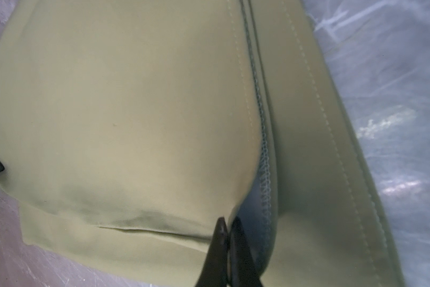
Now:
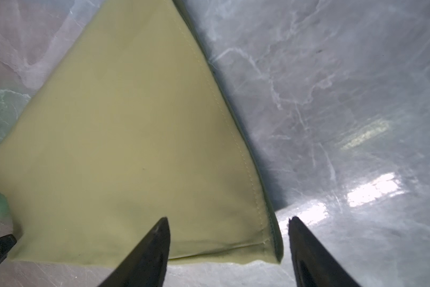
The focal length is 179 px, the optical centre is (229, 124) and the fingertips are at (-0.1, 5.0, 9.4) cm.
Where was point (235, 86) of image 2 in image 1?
[382, 79]
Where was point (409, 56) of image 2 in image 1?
out of view
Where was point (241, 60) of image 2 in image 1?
[413, 26]
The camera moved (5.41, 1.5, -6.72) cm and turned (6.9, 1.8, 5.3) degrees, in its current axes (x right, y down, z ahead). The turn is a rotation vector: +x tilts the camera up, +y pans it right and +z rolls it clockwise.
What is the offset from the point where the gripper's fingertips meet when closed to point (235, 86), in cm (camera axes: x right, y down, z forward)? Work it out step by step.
Match in image 1: (382, 79)
Lens distortion: small
Without the rotation = (382, 79) rotated by (-6.9, -1.8, -5.3) degrees = (365, 89)
Shift in x = 365 - 235 = 130 px
Pixels from centre = 365 - 229 = 136 px
Depth = (focal length * move right - pixels from centre * move ahead) / shift = (179 * 5.41 - 136 * (-6.72)) / 130 = (968.39 - (-913.92)) / 130 = 1882.31 / 130 = 14.5 cm
Right of the camera ~ 0.5 cm
Down from the camera ~ -2.9 cm
Offset = (right, down, depth) - fingertips = (0.5, -2.9, 14.5) - (-0.1, 5.0, 9.4) = (0.6, -7.9, 5.1) cm
Between the fingers? no
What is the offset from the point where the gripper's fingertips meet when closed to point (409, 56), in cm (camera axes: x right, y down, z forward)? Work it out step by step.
Match in image 1: out of view, so can't triangulate
Depth by eye ~ 10.4 cm
Right of the camera ~ 10.5 cm
Down from the camera ~ -3.7 cm
Offset = (right, down, depth) - fingertips = (10.5, -3.7, 10.4) - (-0.1, 5.0, 9.4) = (10.6, -8.7, 1.0) cm
Between the fingers? no
